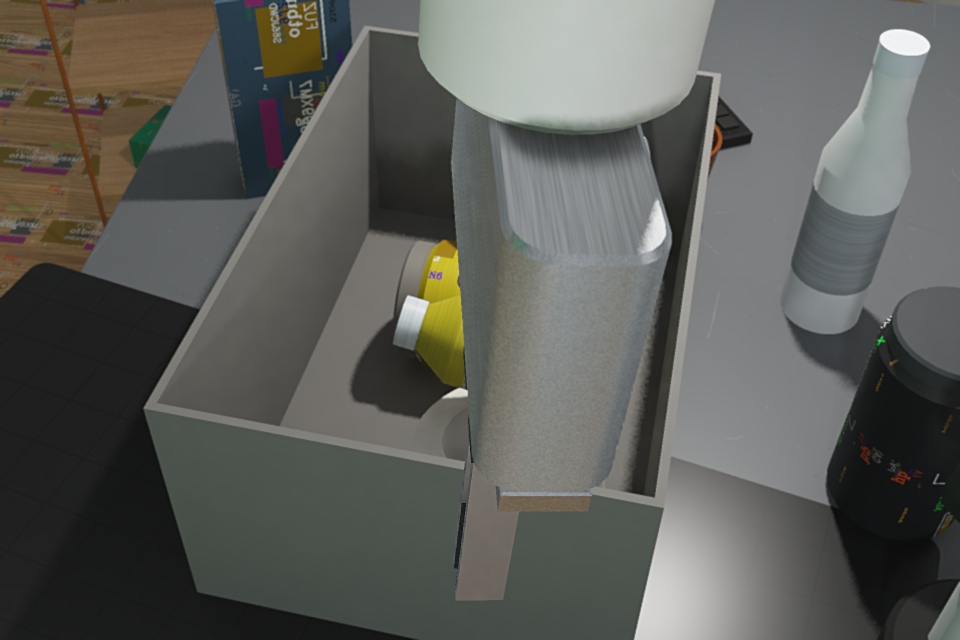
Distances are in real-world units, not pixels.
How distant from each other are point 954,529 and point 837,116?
46.3cm

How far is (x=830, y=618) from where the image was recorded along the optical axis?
2.216ft

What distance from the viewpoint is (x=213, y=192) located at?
0.954 metres

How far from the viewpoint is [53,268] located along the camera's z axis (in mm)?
883

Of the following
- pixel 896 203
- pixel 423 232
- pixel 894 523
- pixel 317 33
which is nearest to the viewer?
pixel 894 523

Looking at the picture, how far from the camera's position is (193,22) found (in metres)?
2.034

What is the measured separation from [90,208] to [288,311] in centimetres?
180.1

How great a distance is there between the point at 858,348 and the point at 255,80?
0.503 m

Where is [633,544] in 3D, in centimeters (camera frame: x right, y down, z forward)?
(7.5, 11.0, 54.8)

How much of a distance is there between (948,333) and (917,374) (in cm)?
3.2

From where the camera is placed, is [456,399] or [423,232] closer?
[456,399]

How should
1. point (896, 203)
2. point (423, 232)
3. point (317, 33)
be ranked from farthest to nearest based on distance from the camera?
1. point (423, 232)
2. point (317, 33)
3. point (896, 203)

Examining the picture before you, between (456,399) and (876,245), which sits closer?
(456,399)

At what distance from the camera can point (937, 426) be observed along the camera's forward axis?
2.078 feet

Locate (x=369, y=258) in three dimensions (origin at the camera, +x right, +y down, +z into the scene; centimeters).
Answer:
(-8.8, -4.9, 89.3)

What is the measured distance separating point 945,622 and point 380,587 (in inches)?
12.06

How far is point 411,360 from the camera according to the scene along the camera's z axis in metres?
0.816

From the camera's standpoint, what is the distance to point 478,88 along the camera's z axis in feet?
0.639

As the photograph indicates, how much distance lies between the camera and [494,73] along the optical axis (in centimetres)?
19.1

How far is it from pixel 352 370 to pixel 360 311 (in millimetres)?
61

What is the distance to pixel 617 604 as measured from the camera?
0.588 metres

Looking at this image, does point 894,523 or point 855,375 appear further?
point 855,375

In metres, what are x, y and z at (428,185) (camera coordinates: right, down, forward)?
(-0.042, -0.109, 0.910)
